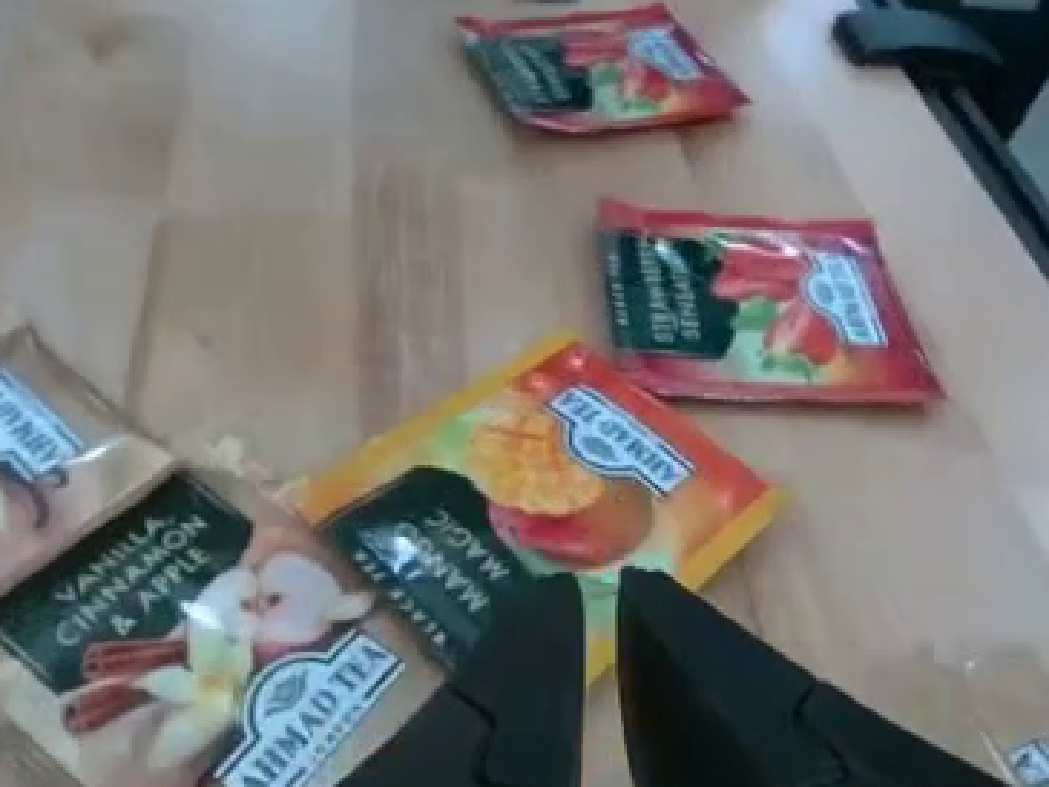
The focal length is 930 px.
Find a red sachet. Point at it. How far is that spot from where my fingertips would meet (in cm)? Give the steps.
Where the fingertips would meet: at (591, 595), depth ≈ 11.0 cm
Red sachet: at (757, 308), depth ≈ 21.9 cm
Ahead = object depth - fingertip depth = 21.9 - 11.0 = 10.9 cm
Right of the fingertips ≈ 4.9 cm
Down from the fingertips ≈ -4.8 cm
Straight-line distance = sqrt(ahead^2 + right^2 + down^2) = sqrt(10.9^2 + 4.9^2 + (-4.8)^2) = 12.9 cm
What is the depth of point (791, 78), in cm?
30.1
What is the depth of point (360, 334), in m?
0.207
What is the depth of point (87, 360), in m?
0.193
